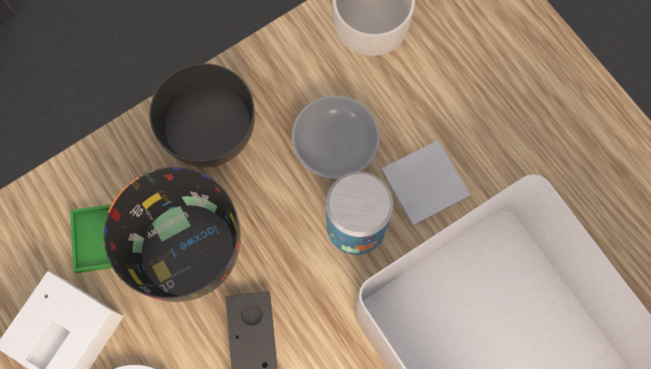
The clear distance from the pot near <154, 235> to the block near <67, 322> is 3.7 cm.
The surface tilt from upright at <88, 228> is 90 degrees.
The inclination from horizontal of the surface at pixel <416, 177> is 0 degrees.
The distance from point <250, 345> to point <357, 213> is 20.1 cm.
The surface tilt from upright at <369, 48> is 2 degrees.
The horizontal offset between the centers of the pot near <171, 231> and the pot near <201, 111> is 16.1 cm.
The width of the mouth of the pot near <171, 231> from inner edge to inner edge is 14.4 cm.
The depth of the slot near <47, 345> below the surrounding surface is 1.3 cm.
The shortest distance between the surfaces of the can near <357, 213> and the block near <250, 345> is 9.6 cm.
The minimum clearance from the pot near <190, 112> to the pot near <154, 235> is 2.7 cm.
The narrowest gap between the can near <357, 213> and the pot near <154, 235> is 9.7 cm.
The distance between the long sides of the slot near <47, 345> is 2.5 cm.
